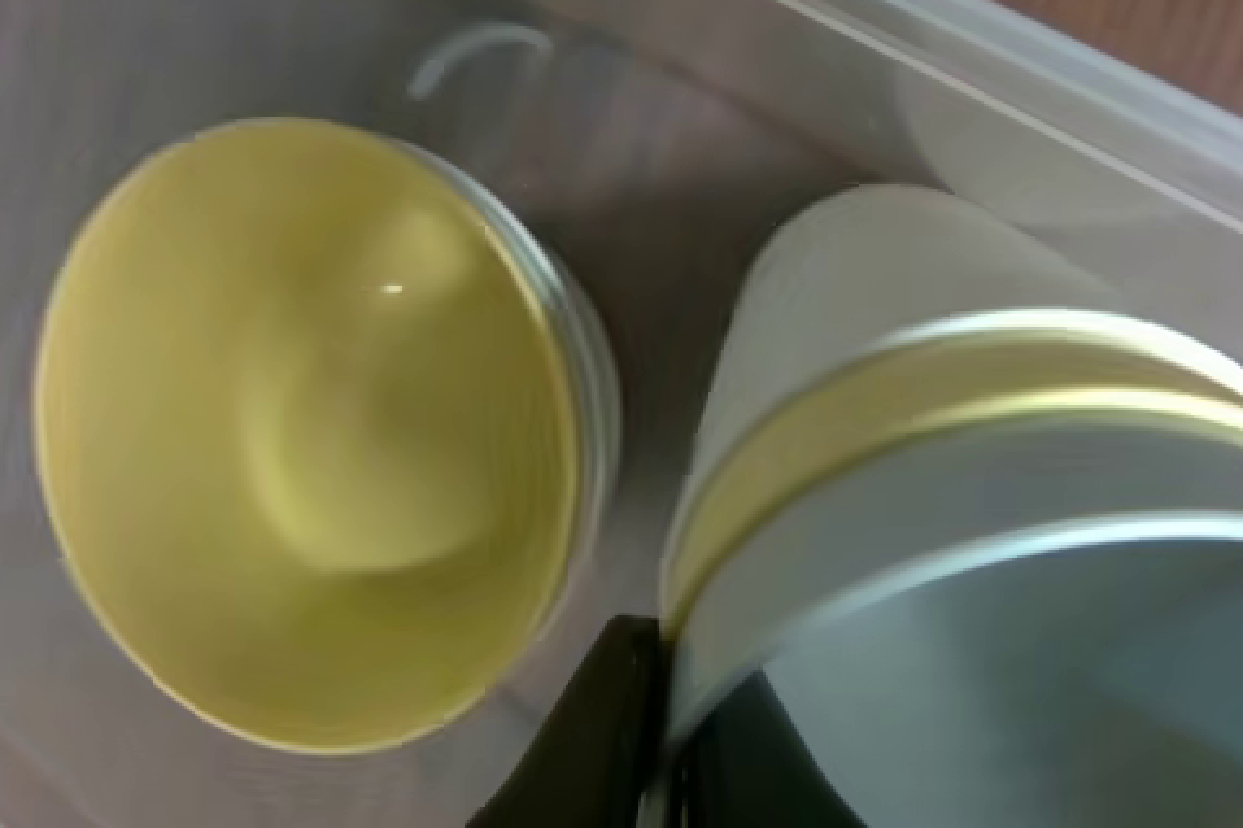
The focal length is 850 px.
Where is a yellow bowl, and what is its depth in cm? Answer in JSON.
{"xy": [307, 452], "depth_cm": 21.2}
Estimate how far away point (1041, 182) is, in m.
0.174
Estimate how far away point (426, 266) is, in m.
0.206
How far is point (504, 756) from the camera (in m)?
0.224
